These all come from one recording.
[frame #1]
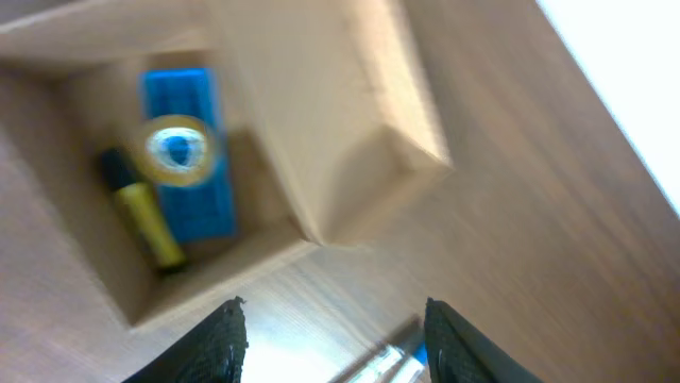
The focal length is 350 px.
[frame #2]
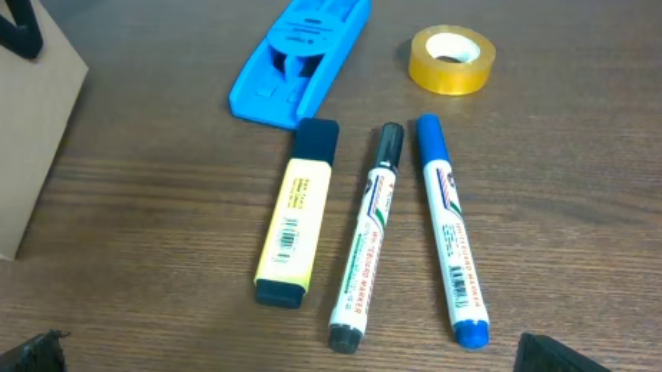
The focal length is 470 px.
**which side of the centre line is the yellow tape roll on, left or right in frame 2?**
Right

